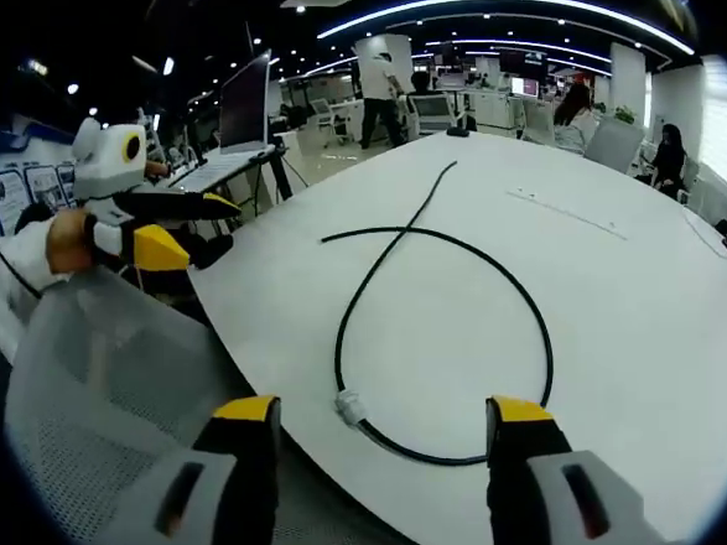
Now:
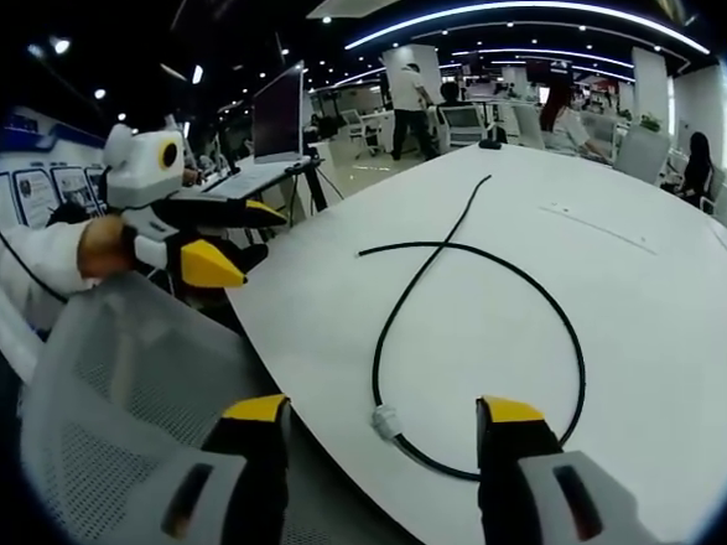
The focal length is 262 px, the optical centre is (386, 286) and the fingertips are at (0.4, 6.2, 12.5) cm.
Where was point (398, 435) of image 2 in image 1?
[362, 420]
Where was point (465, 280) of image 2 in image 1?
[428, 264]
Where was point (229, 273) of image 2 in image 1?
[177, 254]
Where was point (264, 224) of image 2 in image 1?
[226, 215]
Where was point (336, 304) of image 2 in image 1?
[298, 290]
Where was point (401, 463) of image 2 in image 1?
[368, 449]
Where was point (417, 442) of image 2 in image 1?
[382, 427]
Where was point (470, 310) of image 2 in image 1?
[432, 294]
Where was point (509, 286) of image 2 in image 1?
[473, 270]
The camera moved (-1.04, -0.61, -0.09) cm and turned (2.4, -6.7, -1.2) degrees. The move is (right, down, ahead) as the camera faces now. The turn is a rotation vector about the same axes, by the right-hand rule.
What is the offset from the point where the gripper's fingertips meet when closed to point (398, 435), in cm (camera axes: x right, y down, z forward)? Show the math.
Match in image 1: (362, 420)
Lens distortion: too large to triangulate
Depth ≈ 20.9 cm
Right of the camera ≈ 1.1 cm
Down from the camera ≈ 13.5 cm
Offset = (right, down, depth) - fingertips = (1.1, 13.5, 20.9) - (0.4, 6.2, 12.5) = (0.7, 7.3, 8.4) cm
Is that point where the fingertips would close? no
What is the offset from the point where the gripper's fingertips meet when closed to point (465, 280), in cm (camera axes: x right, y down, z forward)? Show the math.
Match in image 1: (428, 264)
Lens distortion: small
Corrected for the turn = (428, 264) rotated by (-2.4, 6.7, 1.2) degrees = (460, 276)
Shift in x = 460 - 465 = -5 px, too small to triangulate
Depth ≈ 35.6 cm
Right of the camera ≈ 11.0 cm
Down from the camera ≈ -0.8 cm
Offset = (right, down, depth) - fingertips = (11.0, -0.8, 35.6) - (0.4, 6.2, 12.5) = (10.6, -7.0, 23.1) cm
Is that point where the fingertips would close? no
